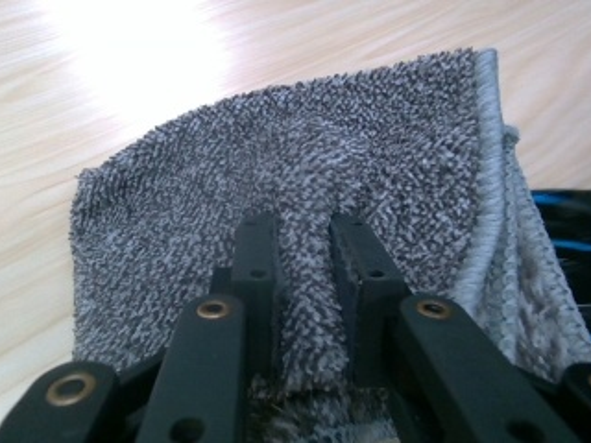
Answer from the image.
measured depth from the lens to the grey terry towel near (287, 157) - 11.5 centimeters.
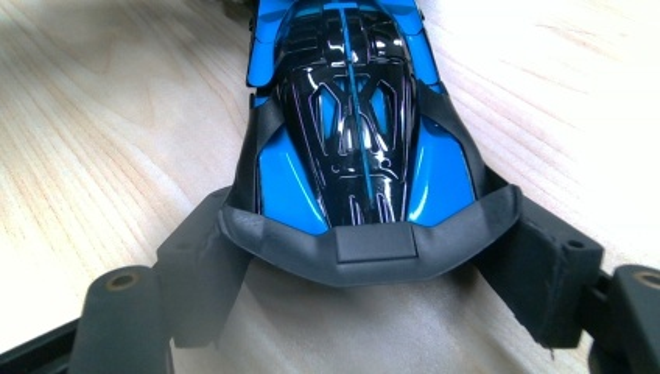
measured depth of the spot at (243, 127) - 13.1 centimeters.
